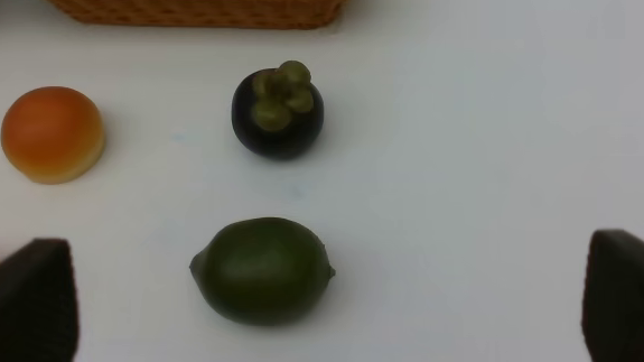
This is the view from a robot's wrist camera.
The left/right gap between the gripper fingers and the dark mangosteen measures 1.5 cm to the left.
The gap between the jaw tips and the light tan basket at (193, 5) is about 43.7 cm.
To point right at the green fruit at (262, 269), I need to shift 2.3 cm to the left and 15.1 cm down.
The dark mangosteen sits 43.5 cm from the camera.
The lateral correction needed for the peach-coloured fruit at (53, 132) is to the left.
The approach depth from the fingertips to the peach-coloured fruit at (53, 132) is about 30.9 cm.
